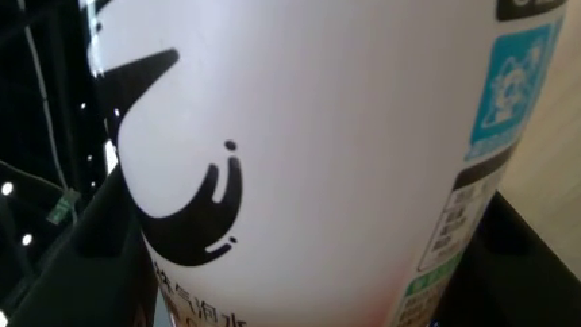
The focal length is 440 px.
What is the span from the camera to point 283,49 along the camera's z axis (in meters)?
0.052

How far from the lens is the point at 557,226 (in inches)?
9.23

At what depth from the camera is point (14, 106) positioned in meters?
3.350

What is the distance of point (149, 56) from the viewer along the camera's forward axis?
57 millimetres

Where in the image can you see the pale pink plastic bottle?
(296, 100)

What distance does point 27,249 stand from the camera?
3928mm

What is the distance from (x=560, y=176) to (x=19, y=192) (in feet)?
13.764

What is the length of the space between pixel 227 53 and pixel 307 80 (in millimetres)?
10

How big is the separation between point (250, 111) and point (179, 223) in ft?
0.081

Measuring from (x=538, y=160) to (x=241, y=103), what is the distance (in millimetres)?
272

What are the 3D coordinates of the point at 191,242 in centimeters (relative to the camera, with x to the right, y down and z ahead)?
(-1.6, 1.3, 7.1)

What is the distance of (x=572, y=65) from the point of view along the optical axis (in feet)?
0.931

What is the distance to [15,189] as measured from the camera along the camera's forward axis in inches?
141.56

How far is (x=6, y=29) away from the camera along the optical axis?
3.031 meters

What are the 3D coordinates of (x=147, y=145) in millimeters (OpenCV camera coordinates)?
(-21, -3, 65)
